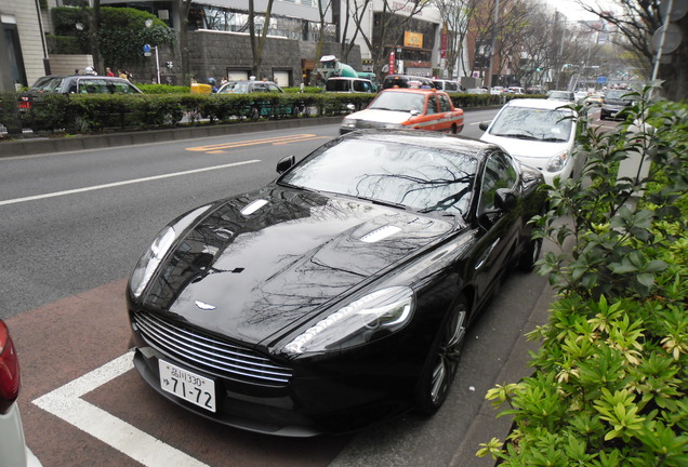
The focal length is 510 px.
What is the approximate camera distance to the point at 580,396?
1.87 metres

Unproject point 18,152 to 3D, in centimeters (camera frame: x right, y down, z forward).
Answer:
(-717, -178, 1127)

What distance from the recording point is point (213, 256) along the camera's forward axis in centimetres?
298

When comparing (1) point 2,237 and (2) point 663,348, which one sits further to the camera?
(1) point 2,237

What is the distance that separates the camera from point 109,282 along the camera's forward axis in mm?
4691

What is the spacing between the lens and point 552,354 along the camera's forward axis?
7.28 feet

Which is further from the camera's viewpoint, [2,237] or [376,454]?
[2,237]

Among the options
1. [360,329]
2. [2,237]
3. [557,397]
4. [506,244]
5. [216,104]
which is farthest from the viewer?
[216,104]

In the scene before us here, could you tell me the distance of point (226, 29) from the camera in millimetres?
38156

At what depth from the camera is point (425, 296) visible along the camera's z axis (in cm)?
274

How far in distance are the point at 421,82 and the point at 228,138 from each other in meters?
19.4

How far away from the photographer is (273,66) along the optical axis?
3869 cm

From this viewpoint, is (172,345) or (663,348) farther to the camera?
(172,345)

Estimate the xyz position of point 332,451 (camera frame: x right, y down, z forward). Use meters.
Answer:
(-0.06, 1.15, 2.71)

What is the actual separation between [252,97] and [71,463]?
53.5ft

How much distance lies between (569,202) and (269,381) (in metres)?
1.90

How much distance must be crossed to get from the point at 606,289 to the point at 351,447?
1529 mm

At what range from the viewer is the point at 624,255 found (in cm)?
228

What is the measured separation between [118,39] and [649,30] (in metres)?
28.0

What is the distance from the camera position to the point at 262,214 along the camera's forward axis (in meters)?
3.54

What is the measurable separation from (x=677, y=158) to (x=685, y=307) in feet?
2.77

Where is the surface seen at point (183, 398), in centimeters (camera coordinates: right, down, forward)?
(-80, 82, 256)

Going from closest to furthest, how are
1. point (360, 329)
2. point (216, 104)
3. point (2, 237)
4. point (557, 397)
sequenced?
point (557, 397)
point (360, 329)
point (2, 237)
point (216, 104)
